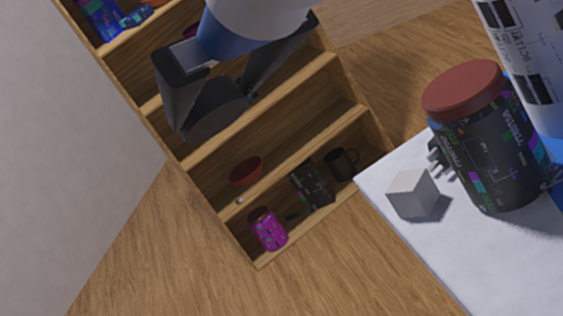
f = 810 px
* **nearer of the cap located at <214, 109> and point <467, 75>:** cap located at <214, 109>
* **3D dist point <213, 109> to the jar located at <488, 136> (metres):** 0.257
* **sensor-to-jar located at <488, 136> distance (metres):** 0.669
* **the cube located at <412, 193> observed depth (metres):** 0.762
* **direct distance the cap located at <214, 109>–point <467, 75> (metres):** 0.261
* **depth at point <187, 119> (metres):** 0.536
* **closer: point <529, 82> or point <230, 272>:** point <529, 82>
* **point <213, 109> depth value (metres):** 0.531
